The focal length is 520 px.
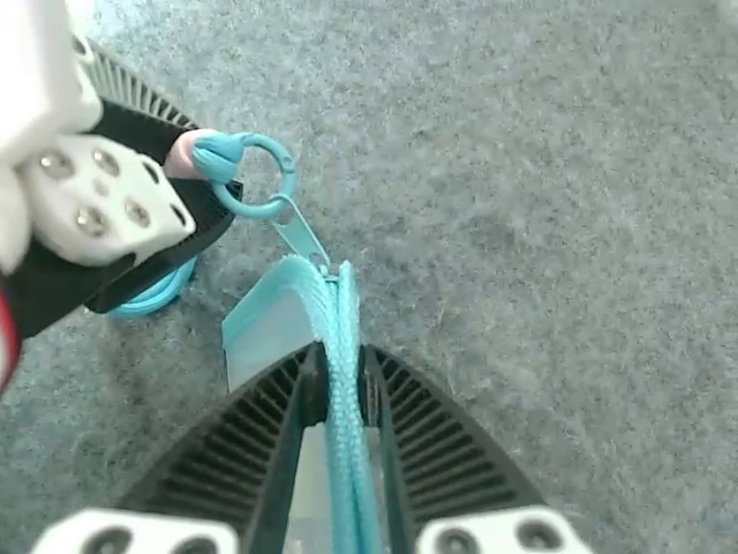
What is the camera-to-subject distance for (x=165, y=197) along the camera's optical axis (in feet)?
0.334

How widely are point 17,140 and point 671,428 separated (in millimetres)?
279

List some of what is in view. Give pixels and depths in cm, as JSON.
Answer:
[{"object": "teal pouch", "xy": [278, 317], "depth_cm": 18.6}]

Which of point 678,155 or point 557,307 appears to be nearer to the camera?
point 557,307

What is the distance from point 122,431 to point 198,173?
0.401ft

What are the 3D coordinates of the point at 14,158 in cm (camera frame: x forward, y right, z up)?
(7.3, -5.2, 1.7)

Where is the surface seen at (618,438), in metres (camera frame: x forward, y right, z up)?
(0.246, 0.111, -0.075)

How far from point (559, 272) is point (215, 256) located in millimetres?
166

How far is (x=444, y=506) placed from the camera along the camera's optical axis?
0.083 metres

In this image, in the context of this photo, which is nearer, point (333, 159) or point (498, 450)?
point (498, 450)

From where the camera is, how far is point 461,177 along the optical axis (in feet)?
0.863

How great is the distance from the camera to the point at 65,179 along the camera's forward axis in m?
0.081

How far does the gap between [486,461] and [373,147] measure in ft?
0.630

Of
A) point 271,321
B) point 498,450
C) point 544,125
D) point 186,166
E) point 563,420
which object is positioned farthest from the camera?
point 544,125

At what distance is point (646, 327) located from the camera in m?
0.264

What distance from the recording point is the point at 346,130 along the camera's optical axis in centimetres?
25.5

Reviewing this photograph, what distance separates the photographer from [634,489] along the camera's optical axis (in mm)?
241

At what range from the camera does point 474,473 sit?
8.9 centimetres
